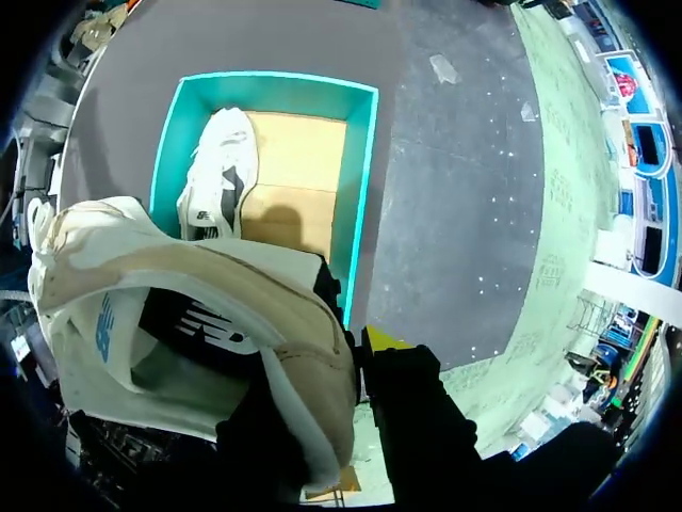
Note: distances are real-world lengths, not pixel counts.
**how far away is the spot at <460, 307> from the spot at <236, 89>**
approx 1665 mm

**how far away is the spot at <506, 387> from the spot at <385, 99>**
approx 3405 mm

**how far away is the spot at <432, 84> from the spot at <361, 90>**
approx 295 mm

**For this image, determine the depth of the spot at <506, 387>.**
It's about 1989 mm away.

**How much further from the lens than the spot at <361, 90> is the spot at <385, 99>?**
Around 136 mm, I think.

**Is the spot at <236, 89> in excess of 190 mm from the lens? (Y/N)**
Y

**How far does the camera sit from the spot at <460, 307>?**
Maybe 1415 mm.

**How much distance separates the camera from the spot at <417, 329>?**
The spot at <417, 329> sits about 1378 mm away.

